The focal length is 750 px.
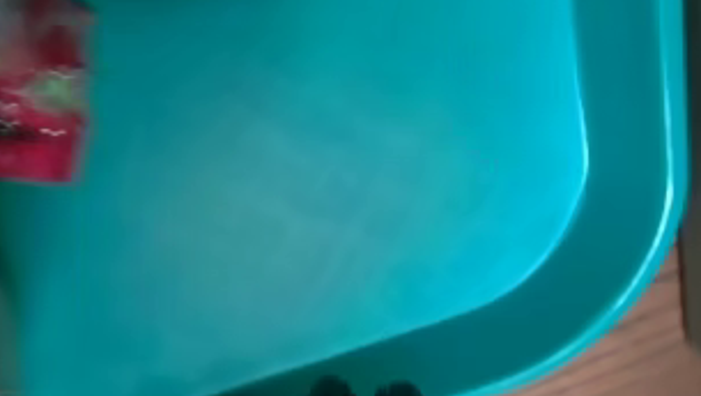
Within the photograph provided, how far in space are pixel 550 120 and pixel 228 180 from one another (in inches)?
2.75

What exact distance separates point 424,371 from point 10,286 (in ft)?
0.31

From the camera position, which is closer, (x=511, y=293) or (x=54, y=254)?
(x=54, y=254)

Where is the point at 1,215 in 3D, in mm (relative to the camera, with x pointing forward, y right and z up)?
(149, -69, -3)

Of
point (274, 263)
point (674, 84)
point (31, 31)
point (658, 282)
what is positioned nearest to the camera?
point (31, 31)

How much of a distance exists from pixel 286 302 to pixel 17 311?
0.188ft

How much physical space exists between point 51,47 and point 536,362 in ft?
0.41

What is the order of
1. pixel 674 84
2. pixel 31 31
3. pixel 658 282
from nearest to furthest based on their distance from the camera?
pixel 31 31 → pixel 674 84 → pixel 658 282

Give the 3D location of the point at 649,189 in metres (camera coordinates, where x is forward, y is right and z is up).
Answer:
(0.159, 0.064, 0.002)

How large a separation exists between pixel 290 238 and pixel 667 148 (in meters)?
0.08

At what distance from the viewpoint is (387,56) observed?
0.15 meters

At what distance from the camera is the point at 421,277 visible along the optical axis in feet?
0.58

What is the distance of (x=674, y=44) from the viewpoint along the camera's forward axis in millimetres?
139

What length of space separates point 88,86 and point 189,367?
0.07m

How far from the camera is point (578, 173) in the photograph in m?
0.17

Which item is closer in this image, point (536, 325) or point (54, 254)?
point (54, 254)

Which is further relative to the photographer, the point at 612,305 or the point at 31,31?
the point at 612,305

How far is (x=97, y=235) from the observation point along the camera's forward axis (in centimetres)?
15.5

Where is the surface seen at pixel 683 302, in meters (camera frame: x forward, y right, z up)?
(0.200, 0.090, -0.028)

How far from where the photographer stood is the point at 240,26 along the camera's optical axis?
13.8 centimetres

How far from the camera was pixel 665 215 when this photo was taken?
6.28 inches

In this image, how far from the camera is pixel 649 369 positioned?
21.0 cm

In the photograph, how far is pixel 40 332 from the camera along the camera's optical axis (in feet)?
0.54
